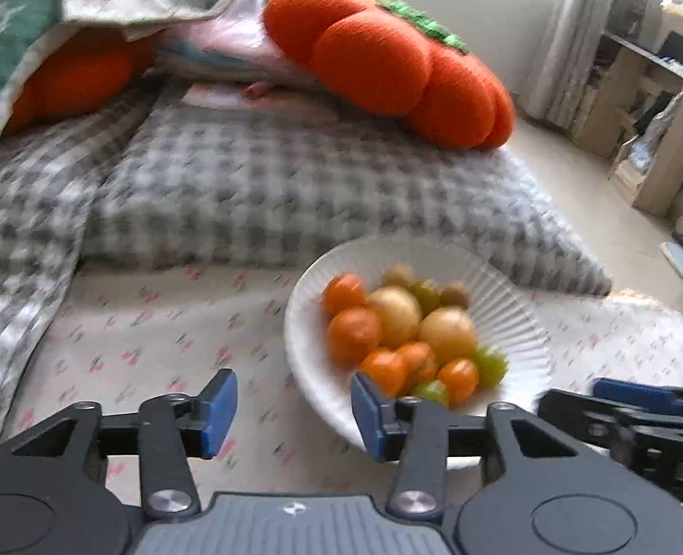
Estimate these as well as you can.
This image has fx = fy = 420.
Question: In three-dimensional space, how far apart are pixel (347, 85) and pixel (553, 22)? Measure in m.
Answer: Roughly 2.107 metres

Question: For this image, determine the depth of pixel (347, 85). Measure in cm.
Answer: Roughly 40.4 centimetres

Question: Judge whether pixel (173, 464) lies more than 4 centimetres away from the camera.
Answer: Yes

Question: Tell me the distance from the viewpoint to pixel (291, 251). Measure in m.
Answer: Roughly 0.370 metres

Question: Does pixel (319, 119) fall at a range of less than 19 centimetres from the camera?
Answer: No

